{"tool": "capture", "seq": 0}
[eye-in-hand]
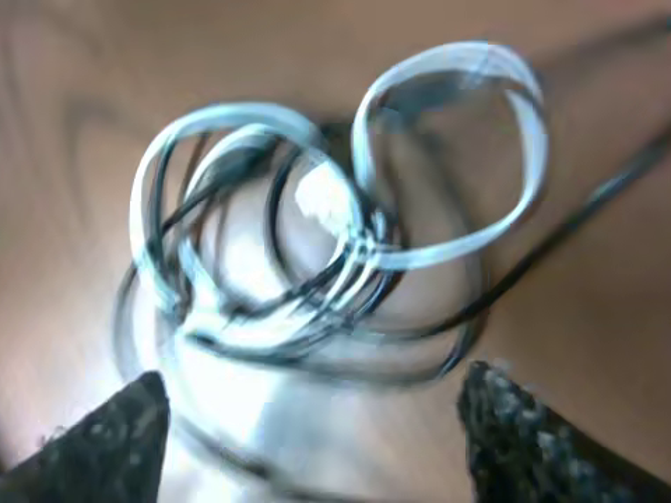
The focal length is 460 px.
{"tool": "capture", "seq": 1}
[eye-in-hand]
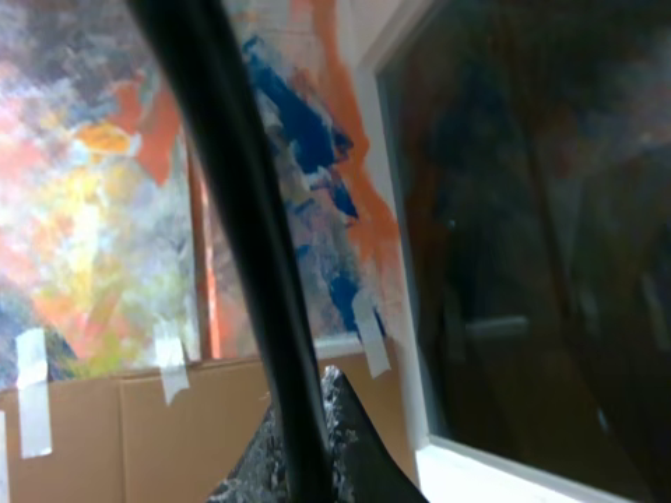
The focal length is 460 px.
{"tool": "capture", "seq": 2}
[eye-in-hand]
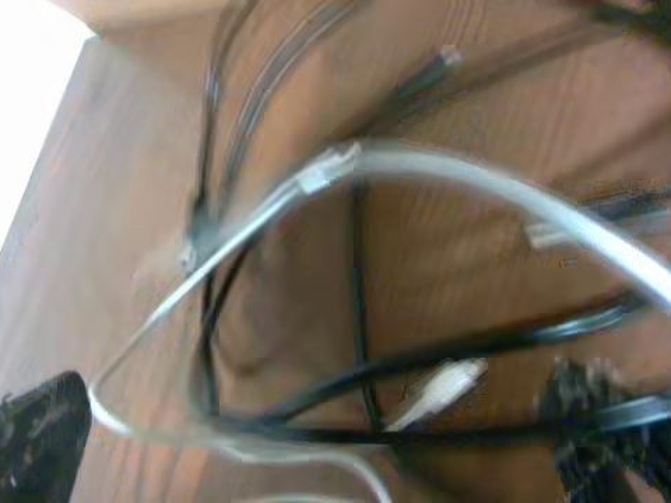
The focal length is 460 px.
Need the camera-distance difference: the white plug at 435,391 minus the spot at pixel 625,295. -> ~2.2 cm
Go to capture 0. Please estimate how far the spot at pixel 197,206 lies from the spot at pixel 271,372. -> ~9.1 cm
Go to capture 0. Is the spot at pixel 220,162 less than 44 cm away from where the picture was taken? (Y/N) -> Y
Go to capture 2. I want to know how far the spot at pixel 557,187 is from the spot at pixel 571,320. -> ~4.5 cm
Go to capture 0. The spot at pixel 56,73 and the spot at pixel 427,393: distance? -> ~26.8 cm
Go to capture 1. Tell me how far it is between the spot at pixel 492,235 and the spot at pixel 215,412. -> ~84.3 cm
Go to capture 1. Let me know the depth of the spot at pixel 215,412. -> ~92.4 cm
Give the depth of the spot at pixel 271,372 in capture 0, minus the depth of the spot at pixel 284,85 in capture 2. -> -3.8 cm
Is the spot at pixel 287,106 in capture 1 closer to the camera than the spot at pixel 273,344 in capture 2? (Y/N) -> N
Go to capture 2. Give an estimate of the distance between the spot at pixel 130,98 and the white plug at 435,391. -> ~33.7 cm
